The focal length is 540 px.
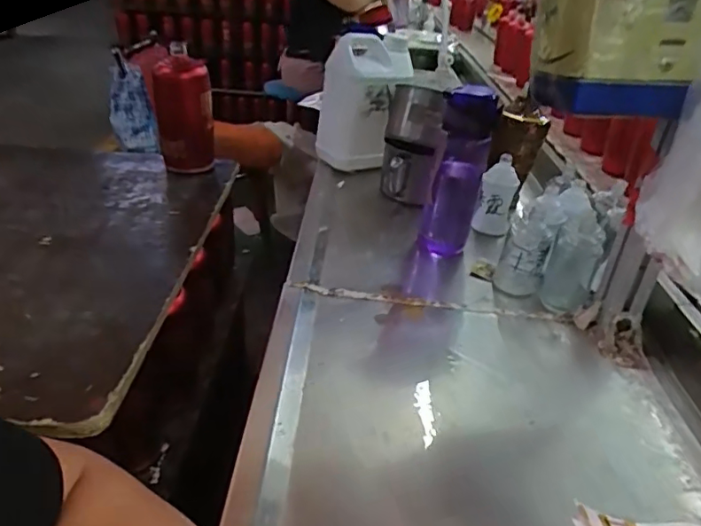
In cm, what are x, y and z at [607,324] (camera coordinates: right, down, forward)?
(29.0, 6.9, 61.1)

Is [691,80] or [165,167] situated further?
[165,167]

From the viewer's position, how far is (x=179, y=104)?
807 mm

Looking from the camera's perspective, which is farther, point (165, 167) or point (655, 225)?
point (165, 167)

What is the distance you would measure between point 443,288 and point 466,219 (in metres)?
0.103

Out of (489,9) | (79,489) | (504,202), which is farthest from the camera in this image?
(489,9)

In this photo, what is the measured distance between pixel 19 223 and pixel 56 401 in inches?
12.37

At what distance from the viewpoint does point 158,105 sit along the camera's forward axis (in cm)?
82.8

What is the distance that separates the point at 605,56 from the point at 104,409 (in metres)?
0.501

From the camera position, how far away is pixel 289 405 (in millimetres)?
480

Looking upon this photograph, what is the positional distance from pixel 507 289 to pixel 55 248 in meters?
0.563

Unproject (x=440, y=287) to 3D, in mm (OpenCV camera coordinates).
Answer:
(128, 35, 765)

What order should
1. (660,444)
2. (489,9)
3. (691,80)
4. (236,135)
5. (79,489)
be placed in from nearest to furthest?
(79,489) → (691,80) → (660,444) → (236,135) → (489,9)

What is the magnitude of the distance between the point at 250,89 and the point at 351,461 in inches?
81.84

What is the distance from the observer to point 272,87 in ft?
7.182

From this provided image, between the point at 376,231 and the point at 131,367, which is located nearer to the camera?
the point at 131,367

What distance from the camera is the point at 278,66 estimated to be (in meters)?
2.013

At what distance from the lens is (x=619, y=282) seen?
0.605 metres

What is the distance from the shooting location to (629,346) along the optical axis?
60.7 centimetres

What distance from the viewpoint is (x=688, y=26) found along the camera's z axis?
0.431 meters

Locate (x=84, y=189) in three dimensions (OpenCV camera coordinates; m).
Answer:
(-0.383, -0.106, 0.778)

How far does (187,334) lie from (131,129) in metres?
0.966

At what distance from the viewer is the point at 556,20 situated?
47.6 centimetres
